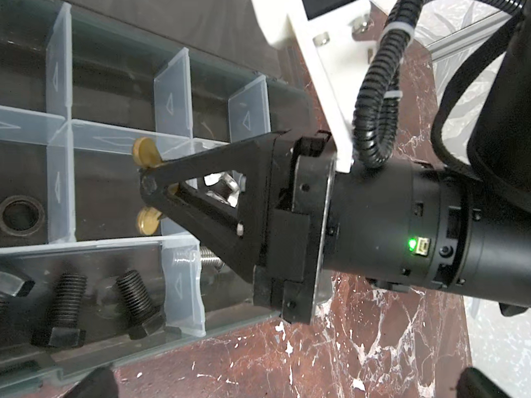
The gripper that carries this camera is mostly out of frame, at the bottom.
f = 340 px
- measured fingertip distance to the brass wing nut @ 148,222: 13 centimeters
